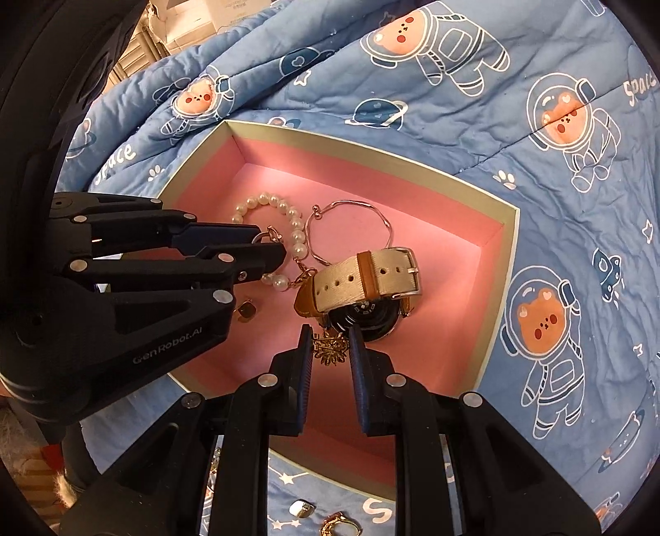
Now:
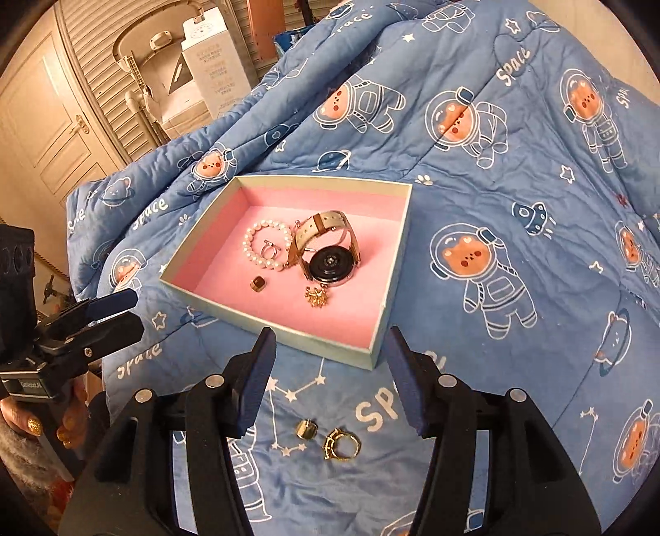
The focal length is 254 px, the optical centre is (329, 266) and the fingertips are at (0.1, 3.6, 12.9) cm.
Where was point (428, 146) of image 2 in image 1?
[521, 135]
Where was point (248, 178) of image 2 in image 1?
[246, 125]
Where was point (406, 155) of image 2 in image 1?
[488, 135]
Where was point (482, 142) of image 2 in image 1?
[587, 158]
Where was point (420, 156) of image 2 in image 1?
[506, 142]
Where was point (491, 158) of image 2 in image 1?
[589, 181]
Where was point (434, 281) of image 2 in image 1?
[502, 356]
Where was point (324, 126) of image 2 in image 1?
[377, 62]
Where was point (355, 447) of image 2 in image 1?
[355, 532]
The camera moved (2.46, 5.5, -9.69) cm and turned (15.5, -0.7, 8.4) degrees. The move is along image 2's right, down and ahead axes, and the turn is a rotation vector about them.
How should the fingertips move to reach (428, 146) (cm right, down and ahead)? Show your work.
Match in image 1: (521, 135)
Lens distortion: too large to triangulate
Estimated depth ≈ 26.0 cm
Right of the camera ≈ 11.7 cm
Down from the camera ≈ -14.1 cm
Offset = (right, down, depth) − fingertips = (11.7, -14.1, 26.0) − (0.1, 3.6, 12.9) = (11.6, -17.7, 13.1) cm
Between the fingers? no
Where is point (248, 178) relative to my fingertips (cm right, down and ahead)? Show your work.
Match in image 1: (246, 125)
Lens distortion: too large to triangulate
Estimated depth ≈ 26.5 cm
Right of the camera ≈ -9.2 cm
Down from the camera ≈ -9.9 cm
Offset = (right, down, depth) − fingertips = (-9.2, -9.9, 26.5) − (0.1, 3.6, 12.9) = (-9.3, -13.5, 13.6) cm
Between the fingers? no
